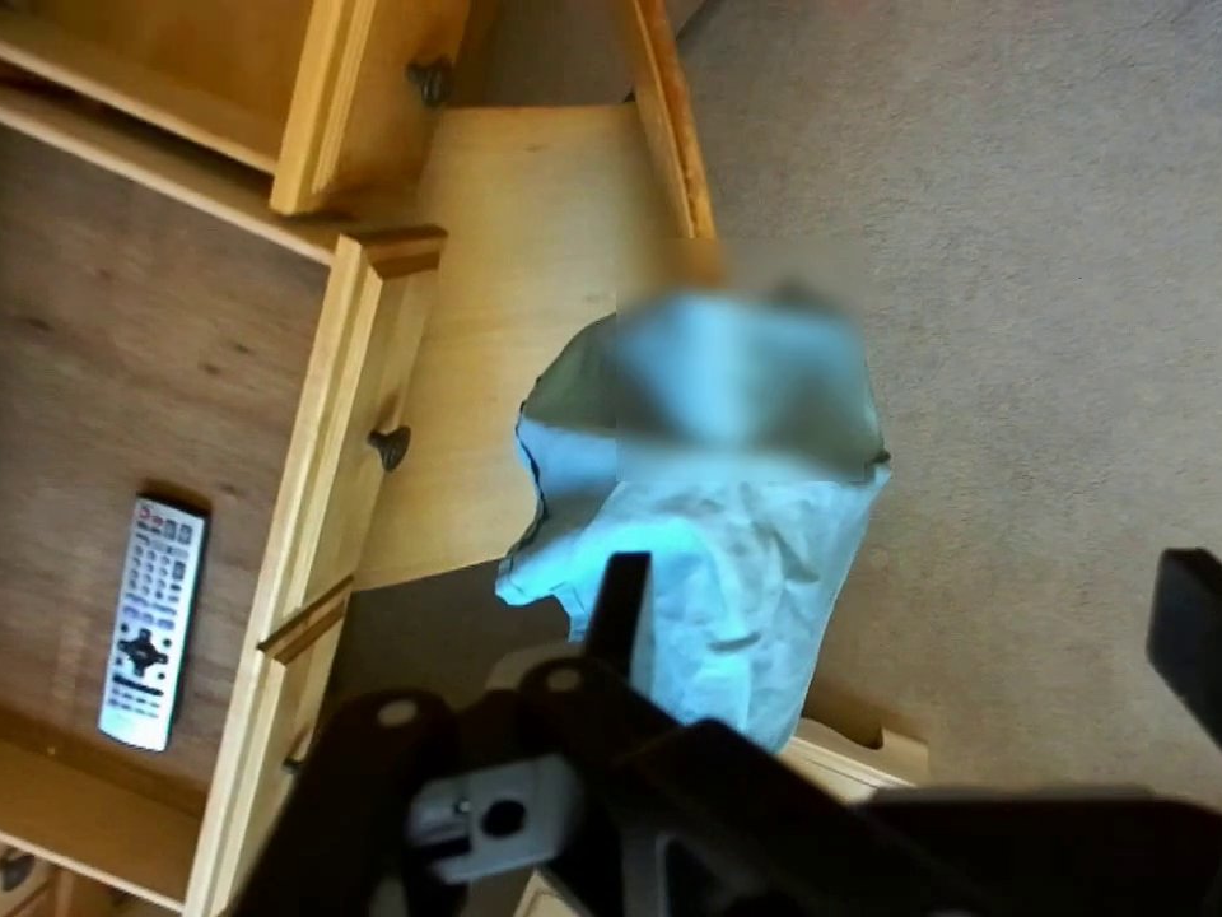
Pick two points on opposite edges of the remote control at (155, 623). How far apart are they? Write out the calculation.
Actual size ≈ 5.3 cm
Edge pixels: (116, 617), (186, 629)
Size in the image = sqrt((186 - 116)^2 + (629 - 617)^2) = 71 px
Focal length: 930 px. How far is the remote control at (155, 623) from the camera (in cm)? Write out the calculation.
Depth = focal length * actual size / size in the image = 930 * 5.3 / 71 = 69.4 cm
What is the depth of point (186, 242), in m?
0.600
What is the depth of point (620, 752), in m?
0.098
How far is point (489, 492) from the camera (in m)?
0.855
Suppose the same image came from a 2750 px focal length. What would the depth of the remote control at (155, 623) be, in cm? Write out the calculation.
Depth = focal length * actual size / size in the image = 2750 * 5.3 / 71 = 205.3 cm
